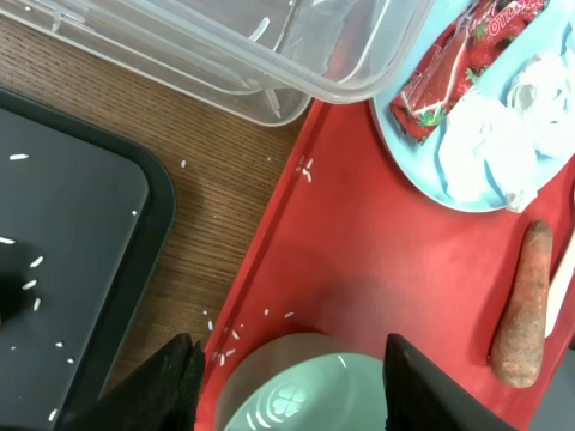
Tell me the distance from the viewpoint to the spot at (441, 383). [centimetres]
6.7 centimetres or so.
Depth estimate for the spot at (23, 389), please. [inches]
7.6 inches, roughly.
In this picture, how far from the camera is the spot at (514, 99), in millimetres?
It's about 242 millimetres away.
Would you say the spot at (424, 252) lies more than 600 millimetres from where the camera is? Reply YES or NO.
NO
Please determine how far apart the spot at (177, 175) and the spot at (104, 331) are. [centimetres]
The distance is about 8.7 centimetres.
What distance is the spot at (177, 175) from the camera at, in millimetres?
It's roughly 199 millimetres from the lens.
